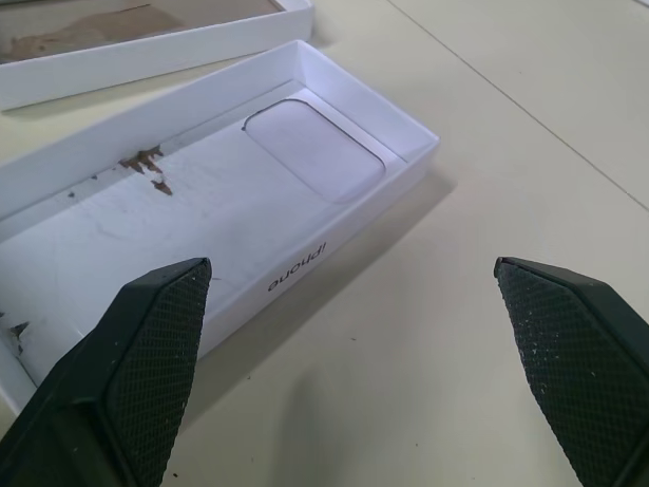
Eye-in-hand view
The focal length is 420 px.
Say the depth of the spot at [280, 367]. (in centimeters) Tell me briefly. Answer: The camera is 15.2cm from the spot at [280, 367].
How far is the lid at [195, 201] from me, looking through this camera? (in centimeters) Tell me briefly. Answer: It's 18.8cm away.
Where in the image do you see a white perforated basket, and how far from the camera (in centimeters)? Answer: I can't spot any white perforated basket.
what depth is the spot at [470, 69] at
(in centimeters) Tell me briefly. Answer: Maybe 28.6cm.
